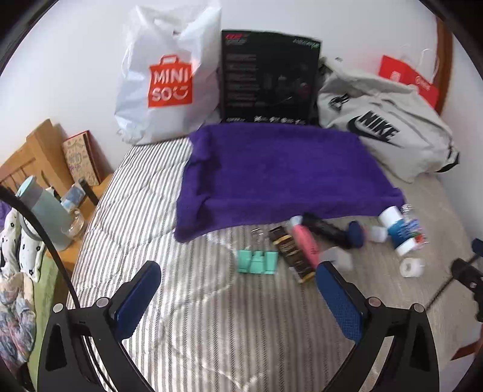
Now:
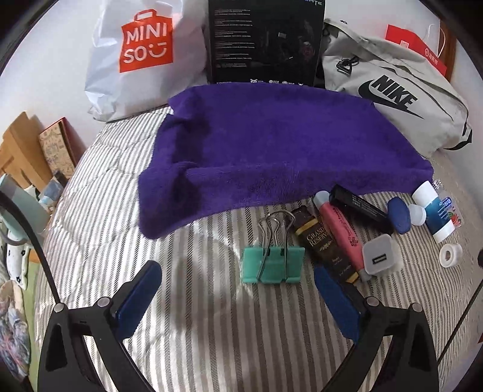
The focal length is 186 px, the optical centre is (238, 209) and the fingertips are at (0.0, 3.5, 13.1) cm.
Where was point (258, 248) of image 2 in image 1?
[248, 251]
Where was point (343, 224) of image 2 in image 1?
[308, 239]
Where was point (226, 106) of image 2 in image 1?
[234, 144]
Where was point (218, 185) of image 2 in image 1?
[226, 211]
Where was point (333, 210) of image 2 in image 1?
[301, 229]
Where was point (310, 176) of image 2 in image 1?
[292, 206]
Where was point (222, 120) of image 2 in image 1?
[229, 158]
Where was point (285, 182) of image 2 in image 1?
[273, 210]
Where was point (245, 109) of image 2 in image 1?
[249, 147]
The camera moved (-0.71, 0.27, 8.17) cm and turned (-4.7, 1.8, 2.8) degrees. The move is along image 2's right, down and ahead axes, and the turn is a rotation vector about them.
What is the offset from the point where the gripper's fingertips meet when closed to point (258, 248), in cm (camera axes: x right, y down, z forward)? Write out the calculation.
In image 1: (248, 251)
Lens distortion: small
Without the rotation = (248, 251) rotated by (4.7, -1.8, -2.8) degrees = (244, 235)
Shift in x = 244 - 258 = -14 px
Pixels from centre = 244 - 238 = 6 px
Depth = (focal length * move right - pixels from centre * move ahead) / shift = (186 * (-0.71) - 6 * 8.17) / (-14) = (-132.06 - 49.02) / (-14) = -181.08 / (-14) = 12.9 cm
Right of the camera = (x - centre x) * depth / focal length = (258 - 238) * 12.9 / 186 = 1.4 cm
Down from the camera = (y - centre y) * depth / focal length = (248 - 209) * 12.9 / 186 = 2.7 cm
Offset = (right, down, depth) - fingertips = (1.4, 2.7, 12.9) - (0.0, 3.5, 13.1) = (1.4, -0.8, -0.2) cm
Would closing now pinch that exact spot? yes
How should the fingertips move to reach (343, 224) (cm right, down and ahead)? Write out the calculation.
In image 1: (308, 239)
Lens distortion: too large to triangulate
Depth by eye: about 13.6 cm
Right of the camera: about 8.7 cm
Down from the camera: about 1.3 cm
Offset = (right, down, depth) - fingertips = (8.7, 1.3, 13.6) - (0.0, 3.5, 13.1) = (8.7, -2.2, 0.5) cm
Would closing now pinch that exact spot? no
